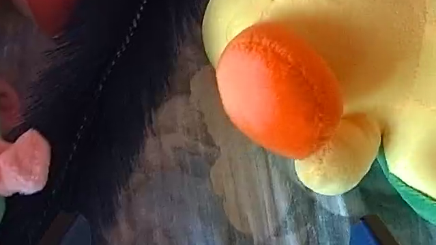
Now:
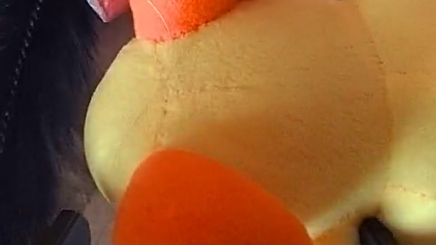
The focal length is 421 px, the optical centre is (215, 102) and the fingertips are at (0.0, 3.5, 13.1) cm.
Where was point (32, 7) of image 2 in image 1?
out of view
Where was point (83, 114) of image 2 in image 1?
[206, 1]
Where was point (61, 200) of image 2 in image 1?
[176, 67]
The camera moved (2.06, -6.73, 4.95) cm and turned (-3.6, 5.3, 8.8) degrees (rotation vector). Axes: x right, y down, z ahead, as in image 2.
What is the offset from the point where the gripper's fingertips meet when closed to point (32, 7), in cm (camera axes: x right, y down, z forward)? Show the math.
In image 1: out of view, so can't triangulate
Depth by eye ≈ 17.2 cm
Right of the camera ≈ -8.2 cm
Down from the camera ≈ -4.3 cm
From the fingertips = (right, down, depth) - fingertips = (-8.2, -4.3, 17.2) - (0.0, 3.5, 13.1) = (-8.2, -7.8, 4.1) cm
Would closing now pinch that exact spot? no
